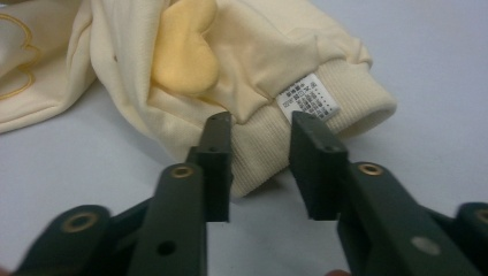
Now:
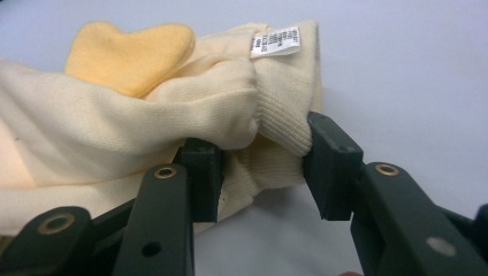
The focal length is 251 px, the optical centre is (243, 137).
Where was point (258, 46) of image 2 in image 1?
out of view
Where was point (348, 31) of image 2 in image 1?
out of view
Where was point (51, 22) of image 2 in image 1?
out of view
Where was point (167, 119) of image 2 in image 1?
moved
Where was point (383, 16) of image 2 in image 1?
out of view
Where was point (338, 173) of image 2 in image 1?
on the gripper
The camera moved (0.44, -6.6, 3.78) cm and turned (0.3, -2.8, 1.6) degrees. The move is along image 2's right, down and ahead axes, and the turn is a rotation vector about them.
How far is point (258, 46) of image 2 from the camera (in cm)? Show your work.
Match in image 1: out of view, so can't triangulate
Estimated depth ≈ 11.2 cm
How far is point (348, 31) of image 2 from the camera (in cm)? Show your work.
Match in image 1: out of view, so can't triangulate
Estimated depth ≈ 19.0 cm
